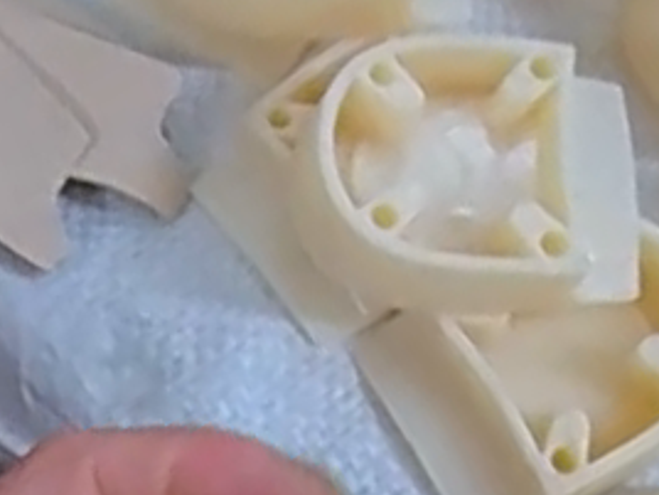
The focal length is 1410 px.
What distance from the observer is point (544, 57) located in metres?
0.26

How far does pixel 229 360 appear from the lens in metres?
0.28

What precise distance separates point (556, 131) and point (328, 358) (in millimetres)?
62

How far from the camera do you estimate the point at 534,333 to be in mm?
277

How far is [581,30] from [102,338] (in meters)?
0.13

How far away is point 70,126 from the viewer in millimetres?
276

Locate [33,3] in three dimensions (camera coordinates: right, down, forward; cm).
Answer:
(-6.4, -5.3, 30.0)

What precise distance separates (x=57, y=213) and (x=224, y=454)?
3.51 inches

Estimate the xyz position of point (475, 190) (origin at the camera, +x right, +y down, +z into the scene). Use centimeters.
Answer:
(2.7, -1.1, 27.1)

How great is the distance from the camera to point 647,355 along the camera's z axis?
0.27 metres

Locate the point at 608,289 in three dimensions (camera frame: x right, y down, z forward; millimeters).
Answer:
(51, 7, 266)

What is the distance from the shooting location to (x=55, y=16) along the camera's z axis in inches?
11.76

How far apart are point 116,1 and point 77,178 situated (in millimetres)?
47

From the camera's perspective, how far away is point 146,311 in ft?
0.91

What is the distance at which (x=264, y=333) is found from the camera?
278 millimetres

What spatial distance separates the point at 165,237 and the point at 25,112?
38 mm

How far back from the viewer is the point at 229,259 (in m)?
0.28
